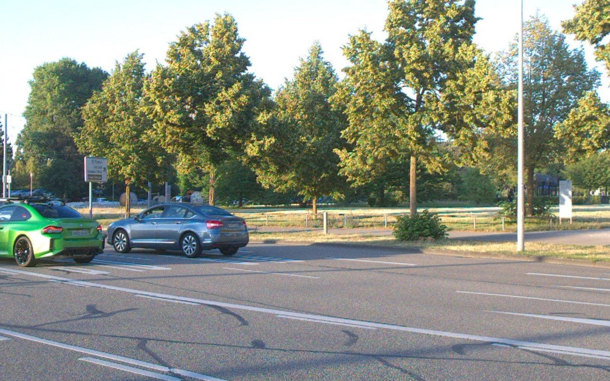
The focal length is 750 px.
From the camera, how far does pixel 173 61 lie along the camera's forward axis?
1319 inches

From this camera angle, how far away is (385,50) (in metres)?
26.2

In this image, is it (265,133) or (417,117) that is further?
(265,133)

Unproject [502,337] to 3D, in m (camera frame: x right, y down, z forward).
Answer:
(2.30, 1.63, 8.81)

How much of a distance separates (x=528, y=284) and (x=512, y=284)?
31cm

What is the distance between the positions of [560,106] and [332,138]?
11305 millimetres

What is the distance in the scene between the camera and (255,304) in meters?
11.1

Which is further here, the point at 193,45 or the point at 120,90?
the point at 120,90

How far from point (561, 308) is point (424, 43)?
763 inches

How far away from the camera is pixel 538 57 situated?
32378 millimetres

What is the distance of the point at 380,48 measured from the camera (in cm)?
2731

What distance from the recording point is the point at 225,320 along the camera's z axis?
9.59m

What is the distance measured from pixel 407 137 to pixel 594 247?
6847mm

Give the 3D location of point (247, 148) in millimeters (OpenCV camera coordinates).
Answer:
(-2539, -1770, 32783)

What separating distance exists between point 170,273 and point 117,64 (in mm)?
31187

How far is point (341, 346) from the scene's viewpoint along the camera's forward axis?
26.0 feet

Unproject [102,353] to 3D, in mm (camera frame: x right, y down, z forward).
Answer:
(-2019, 1546, 7366)

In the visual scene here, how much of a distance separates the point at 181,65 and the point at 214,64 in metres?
1.43

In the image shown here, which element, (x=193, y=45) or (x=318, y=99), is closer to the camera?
(x=193, y=45)

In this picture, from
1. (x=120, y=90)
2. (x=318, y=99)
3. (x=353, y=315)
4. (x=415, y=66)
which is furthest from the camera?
(x=120, y=90)

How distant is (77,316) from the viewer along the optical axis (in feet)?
31.5

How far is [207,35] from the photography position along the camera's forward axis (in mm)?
33945

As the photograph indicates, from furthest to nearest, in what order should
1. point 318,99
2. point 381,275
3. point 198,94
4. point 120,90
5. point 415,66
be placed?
point 120,90, point 318,99, point 198,94, point 415,66, point 381,275
